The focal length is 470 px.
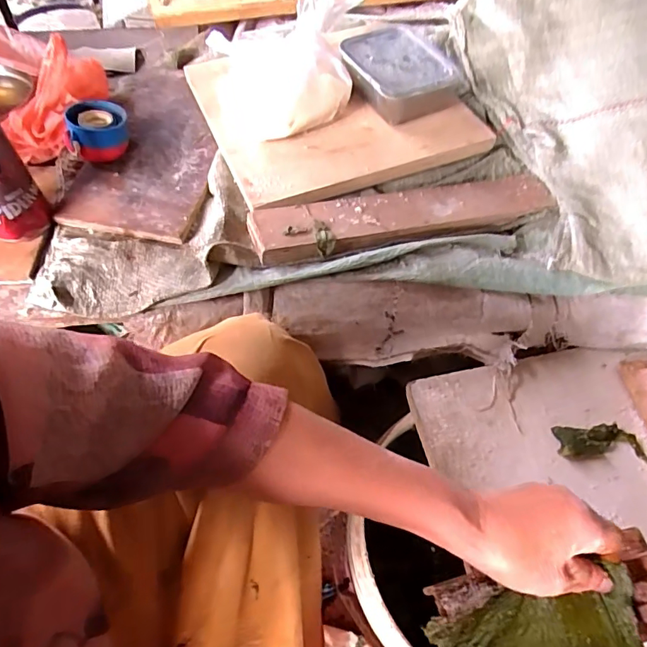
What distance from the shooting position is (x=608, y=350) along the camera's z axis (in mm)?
575

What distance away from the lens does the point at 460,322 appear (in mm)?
524

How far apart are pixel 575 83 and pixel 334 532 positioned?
0.736 m

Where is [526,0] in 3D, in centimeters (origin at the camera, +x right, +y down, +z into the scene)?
(27.6, -43.9, 64.3)

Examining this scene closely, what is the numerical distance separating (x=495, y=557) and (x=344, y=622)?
503 millimetres

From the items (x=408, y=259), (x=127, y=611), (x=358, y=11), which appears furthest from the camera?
(x=358, y=11)

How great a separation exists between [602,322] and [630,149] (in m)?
0.201

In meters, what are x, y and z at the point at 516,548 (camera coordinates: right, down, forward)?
(0.124, 0.144, 0.303)

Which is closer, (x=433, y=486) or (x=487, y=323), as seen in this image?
(x=433, y=486)

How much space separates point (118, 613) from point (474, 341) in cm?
45.1

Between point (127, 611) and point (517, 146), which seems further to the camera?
point (517, 146)

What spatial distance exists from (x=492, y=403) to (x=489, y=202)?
0.231 m

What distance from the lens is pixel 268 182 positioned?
0.523m

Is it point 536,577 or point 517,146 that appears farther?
point 517,146

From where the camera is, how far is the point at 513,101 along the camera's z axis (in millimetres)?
617

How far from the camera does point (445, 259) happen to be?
0.510 m

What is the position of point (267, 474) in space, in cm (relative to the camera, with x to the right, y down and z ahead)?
(-3.5, 9.5, 29.8)

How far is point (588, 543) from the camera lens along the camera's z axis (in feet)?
1.028

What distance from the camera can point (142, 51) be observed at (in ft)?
2.395

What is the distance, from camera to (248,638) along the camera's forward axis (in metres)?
0.437

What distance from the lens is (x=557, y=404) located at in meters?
0.533

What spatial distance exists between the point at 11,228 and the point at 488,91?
1.961 ft

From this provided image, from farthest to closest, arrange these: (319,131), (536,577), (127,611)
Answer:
(319,131) → (127,611) → (536,577)
